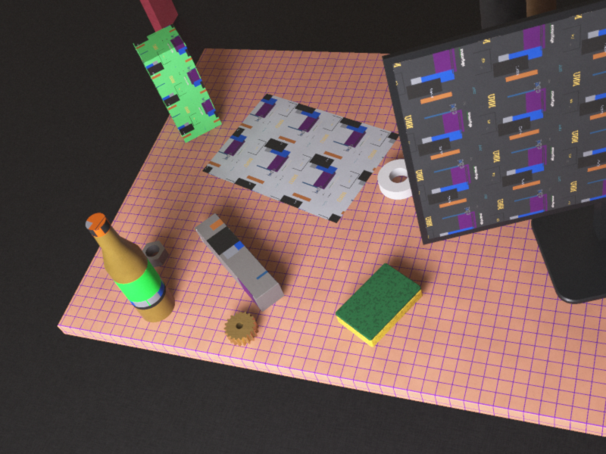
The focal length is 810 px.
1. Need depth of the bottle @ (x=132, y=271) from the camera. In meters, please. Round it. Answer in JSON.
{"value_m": 1.2}
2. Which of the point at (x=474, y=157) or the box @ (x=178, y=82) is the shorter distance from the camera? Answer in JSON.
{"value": "point at (x=474, y=157)"}
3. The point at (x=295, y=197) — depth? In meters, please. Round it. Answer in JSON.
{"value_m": 1.4}
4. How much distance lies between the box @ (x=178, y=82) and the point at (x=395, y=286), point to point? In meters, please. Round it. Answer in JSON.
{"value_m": 0.5}
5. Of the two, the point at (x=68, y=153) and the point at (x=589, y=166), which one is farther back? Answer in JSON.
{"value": "point at (x=68, y=153)"}
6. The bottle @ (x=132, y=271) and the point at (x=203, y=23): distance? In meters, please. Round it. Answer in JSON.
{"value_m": 1.8}
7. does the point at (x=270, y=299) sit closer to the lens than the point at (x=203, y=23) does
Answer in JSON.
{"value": true}
